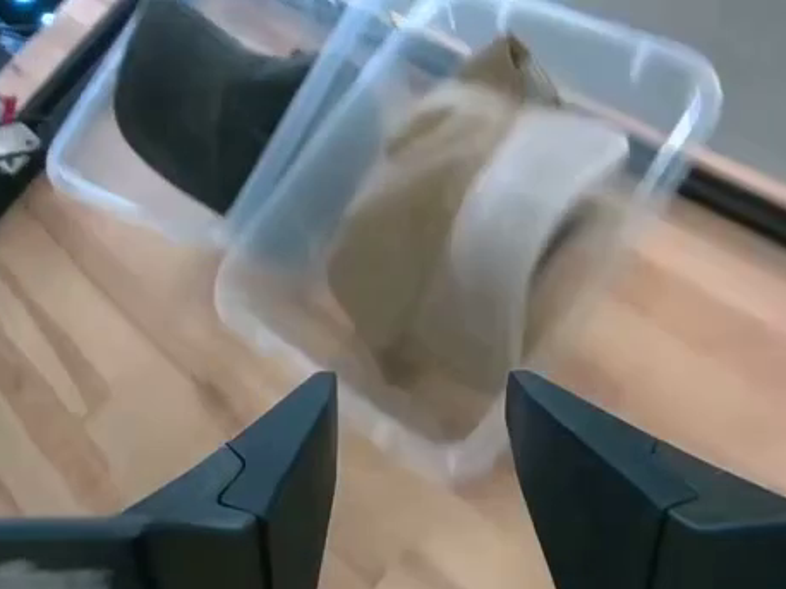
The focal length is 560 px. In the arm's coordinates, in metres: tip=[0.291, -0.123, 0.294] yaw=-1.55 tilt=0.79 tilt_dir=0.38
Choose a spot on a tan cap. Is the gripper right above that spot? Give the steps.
Tan cap: pixel (469, 258)
Where the gripper would land: (548, 489)
Error right in the picture: about -0.017 m
Error up in the picture: about 0.102 m
Picture right, in the arm's axes = (cos(yaw), sin(yaw)) = (cos(-1.55), sin(-1.55)) = (0.021, -1.000)
Picture up, in the arm's axes = (-sin(yaw), cos(yaw)) = (1.000, 0.021)
Move = error right * picture right + error up * picture up = -0.017 * (0.021, -1.000) + 0.102 * (1.000, 0.021) = (0.102, 0.019) m
Goal = tip + move = (0.291, -0.123) + (0.102, 0.019) = (0.393, -0.104) m
Distance to move = sqrt(0.102^2 + 0.019^2) = 0.104 m
Lined up (within 0.02 m)? 0.104 >= 0.02, so no
